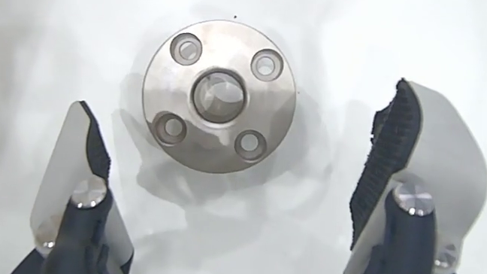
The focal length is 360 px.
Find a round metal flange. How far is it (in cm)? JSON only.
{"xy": [219, 88], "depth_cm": 13.4}
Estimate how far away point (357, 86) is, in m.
0.152
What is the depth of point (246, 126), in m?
0.130
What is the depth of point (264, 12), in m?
0.152
